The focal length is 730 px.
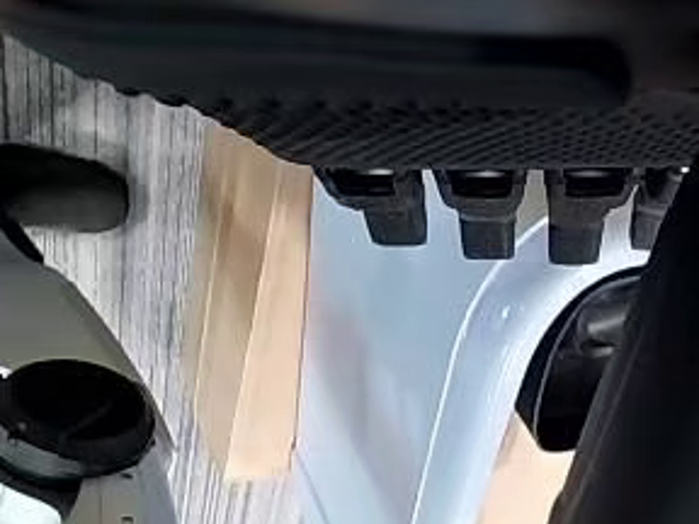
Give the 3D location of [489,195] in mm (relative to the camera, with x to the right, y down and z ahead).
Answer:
(25, -12, 136)

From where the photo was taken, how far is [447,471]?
300 mm

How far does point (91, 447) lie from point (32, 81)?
333 mm

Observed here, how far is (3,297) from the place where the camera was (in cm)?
48.7

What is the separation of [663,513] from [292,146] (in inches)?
2.53

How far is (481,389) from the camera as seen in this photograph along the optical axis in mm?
268

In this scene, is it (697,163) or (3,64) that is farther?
(3,64)

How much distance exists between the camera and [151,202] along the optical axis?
0.71 meters

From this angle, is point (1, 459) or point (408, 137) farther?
point (1, 459)

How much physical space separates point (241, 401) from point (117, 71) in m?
0.60

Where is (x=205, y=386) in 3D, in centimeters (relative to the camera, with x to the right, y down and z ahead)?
(-12.7, 11.7, 72.7)

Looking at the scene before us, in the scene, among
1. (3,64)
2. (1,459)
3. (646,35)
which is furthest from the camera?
(3,64)

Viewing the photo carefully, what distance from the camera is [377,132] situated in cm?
9.0

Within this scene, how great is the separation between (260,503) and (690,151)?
949mm

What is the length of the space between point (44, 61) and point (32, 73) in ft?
0.04

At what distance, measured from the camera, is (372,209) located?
14.9 cm

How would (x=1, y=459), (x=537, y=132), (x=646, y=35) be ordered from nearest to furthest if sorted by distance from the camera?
(x=646, y=35) < (x=537, y=132) < (x=1, y=459)

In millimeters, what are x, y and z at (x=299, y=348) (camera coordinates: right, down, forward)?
(-37, 70, 614)

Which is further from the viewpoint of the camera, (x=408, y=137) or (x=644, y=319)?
(x=408, y=137)

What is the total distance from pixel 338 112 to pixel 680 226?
0.117ft

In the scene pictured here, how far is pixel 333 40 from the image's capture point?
5.3cm

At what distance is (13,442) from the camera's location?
406 millimetres

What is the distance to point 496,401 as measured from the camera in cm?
27.1
